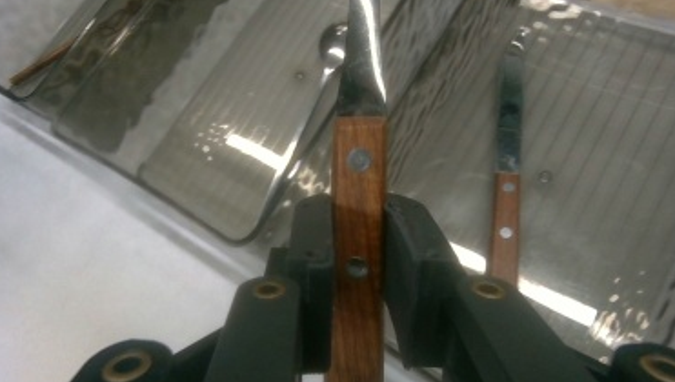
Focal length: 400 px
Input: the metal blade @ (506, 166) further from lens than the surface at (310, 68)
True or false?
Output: False
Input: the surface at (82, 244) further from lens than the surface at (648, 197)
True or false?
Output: True
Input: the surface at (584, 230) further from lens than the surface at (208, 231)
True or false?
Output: False
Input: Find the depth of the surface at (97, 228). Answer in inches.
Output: I'd say 11.2 inches.
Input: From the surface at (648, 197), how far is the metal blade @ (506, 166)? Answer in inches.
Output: Estimated: 3.0 inches.
